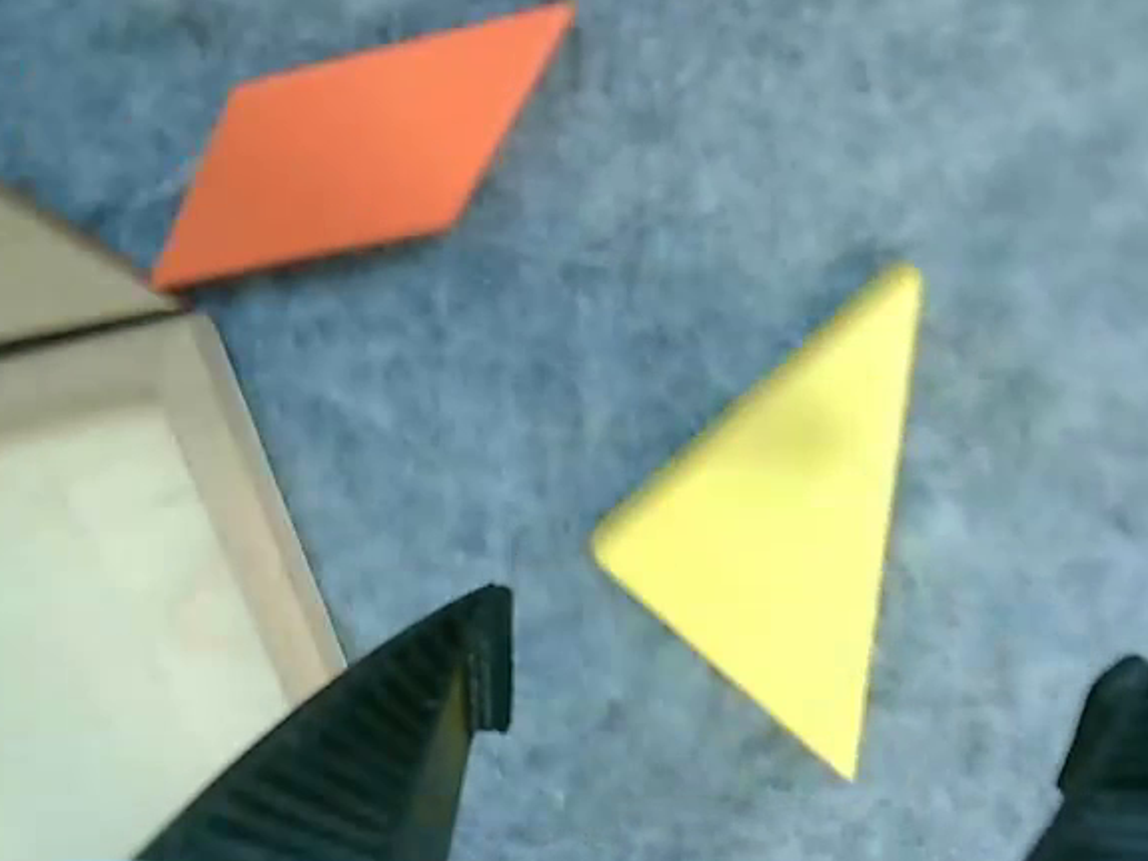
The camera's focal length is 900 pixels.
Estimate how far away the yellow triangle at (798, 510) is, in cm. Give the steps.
Physical size: about 4.1 cm
Endpoints: (641, 488), (890, 523)
Apparent size = sqrt((890 - 641)^2 + (523 - 488)^2) = 251 px
Depth = focal length * physical size / apparent size = 900 * 4.1 / 251 = 14.7 cm
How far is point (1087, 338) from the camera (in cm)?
14.3
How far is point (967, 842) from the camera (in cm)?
18.2
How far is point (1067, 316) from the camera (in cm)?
14.2
